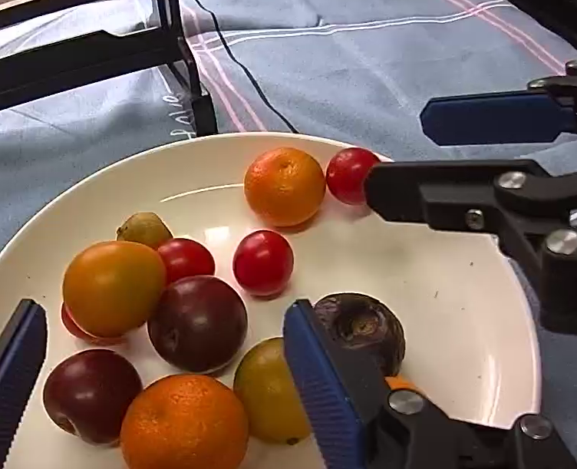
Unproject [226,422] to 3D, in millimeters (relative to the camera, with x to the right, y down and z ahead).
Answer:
(-18, 62, 147)

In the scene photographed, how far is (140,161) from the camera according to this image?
0.836 feet

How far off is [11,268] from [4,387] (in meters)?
0.143

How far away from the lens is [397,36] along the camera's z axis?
0.454 m

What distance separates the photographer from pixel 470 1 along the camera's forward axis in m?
0.517

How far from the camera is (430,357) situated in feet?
0.691

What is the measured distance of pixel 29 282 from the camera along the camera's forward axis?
0.674 feet

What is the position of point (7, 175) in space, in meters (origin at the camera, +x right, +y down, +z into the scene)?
(-0.200, -0.041, 0.293)

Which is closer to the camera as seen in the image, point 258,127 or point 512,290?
point 512,290

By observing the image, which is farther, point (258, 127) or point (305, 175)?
point (258, 127)

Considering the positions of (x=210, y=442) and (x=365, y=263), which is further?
(x=365, y=263)

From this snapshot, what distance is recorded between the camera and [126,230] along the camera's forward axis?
224 mm

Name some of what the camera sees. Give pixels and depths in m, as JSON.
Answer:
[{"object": "orange mandarin", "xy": [184, 434], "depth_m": 0.139}, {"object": "white plate", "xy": [478, 301], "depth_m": 0.218}]

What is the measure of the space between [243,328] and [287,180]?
0.083m

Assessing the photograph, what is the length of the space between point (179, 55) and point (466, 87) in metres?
0.253

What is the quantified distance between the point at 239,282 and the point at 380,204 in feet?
0.310

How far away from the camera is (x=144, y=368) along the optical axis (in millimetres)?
199

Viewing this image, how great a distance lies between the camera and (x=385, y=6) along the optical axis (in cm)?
51.0
